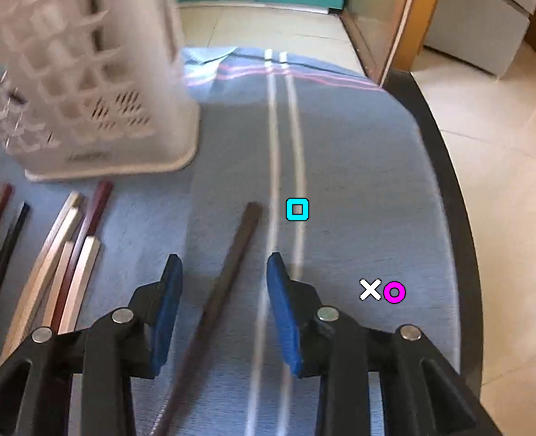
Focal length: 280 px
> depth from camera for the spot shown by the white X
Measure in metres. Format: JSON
{"value_m": 0.12}
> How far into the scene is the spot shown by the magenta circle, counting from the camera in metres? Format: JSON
{"value_m": 0.11}
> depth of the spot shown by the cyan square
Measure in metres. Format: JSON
{"value_m": 0.13}
